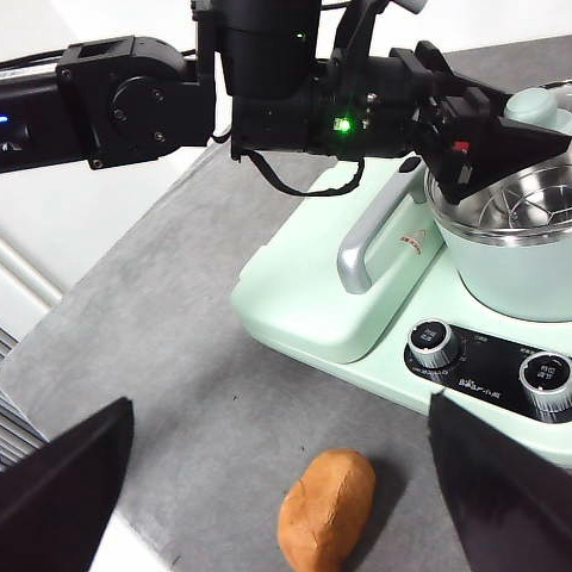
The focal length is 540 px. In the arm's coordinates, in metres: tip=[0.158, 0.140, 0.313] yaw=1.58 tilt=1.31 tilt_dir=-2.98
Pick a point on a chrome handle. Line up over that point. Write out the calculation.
Chrome handle: at (350, 259)
Going straight down, the gripper lands: below the image
Error right in the image ~ -0.027 m
Error up in the image ~ 0.270 m
Image right, in the arm's axes = (cos(yaw), sin(yaw)) = (cos(1.58), sin(1.58)) = (-0.009, 1.000)
Image up, in the arm's axes = (-sin(yaw), cos(yaw)) = (-1.000, -0.009)
Move = error right * image right + error up * image up = -0.027 * (-0.009, 1.000) + 0.270 * (-1.000, -0.009) = (-0.270, -0.029) m
Target = tip + move = (0.158, 0.140) + (-0.270, -0.029) = (-0.112, 0.111) m
Length of the move = sqrt((-0.270)**2 + (-0.029)**2) = 0.272 m
Lined up already (within 0.02 m)? 0.272 >= 0.02, so no
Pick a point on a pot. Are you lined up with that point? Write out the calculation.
Pot: at (549, 244)
Going straight down, the gripper lands: below the image
Error right in the image ~ 0.099 m
Error up in the image ~ 0.194 m
Image right, in the arm's axes = (cos(yaw), sin(yaw)) = (cos(1.58), sin(1.58)) = (-0.009, 1.000)
Image up, in the arm's axes = (-sin(yaw), cos(yaw)) = (-1.000, -0.009)
Move = error right * image right + error up * image up = 0.099 * (-0.009, 1.000) + 0.194 * (-1.000, -0.009) = (-0.195, 0.097) m
Target = tip + move = (0.158, 0.140) + (-0.195, 0.097) = (-0.037, 0.237) m
Length of the move = sqrt((-0.195)**2 + 0.097**2) = 0.218 m
Lined up (within 0.02 m)? 0.218 >= 0.02, so no
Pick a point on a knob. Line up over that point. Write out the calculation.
Knob: at (549, 378)
Going straight down, the gripper lands: below the image
Error right in the image ~ 0.068 m
Error up in the image ~ 0.147 m
Image right, in the arm's axes = (cos(yaw), sin(yaw)) = (cos(1.58), sin(1.58)) = (-0.009, 1.000)
Image up, in the arm's axes = (-sin(yaw), cos(yaw)) = (-1.000, -0.009)
Move = error right * image right + error up * image up = 0.068 * (-0.009, 1.000) + 0.147 * (-1.000, -0.009) = (-0.148, 0.067) m
Target = tip + move = (0.158, 0.140) + (-0.148, 0.067) = (0.010, 0.207) m
Length of the move = sqrt((-0.148)**2 + 0.067**2) = 0.162 m
Lined up already (within 0.02 m)? 0.162 >= 0.02, so no
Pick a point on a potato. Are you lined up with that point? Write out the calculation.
Potato: at (324, 511)
Going straight down, the gripper lands: below the image
Error right in the image ~ -0.101 m
Error up in the image ~ 0.116 m
Image right, in the arm's axes = (cos(yaw), sin(yaw)) = (cos(1.58), sin(1.58)) = (-0.009, 1.000)
Image up, in the arm's axes = (-sin(yaw), cos(yaw)) = (-1.000, -0.009)
Move = error right * image right + error up * image up = -0.101 * (-0.009, 1.000) + 0.116 * (-1.000, -0.009) = (-0.115, -0.102) m
Target = tip + move = (0.158, 0.140) + (-0.115, -0.102) = (0.043, 0.038) m
Length of the move = sqrt((-0.115)**2 + (-0.102)**2) = 0.154 m
Lined up (within 0.02 m)? 0.154 >= 0.02, so no
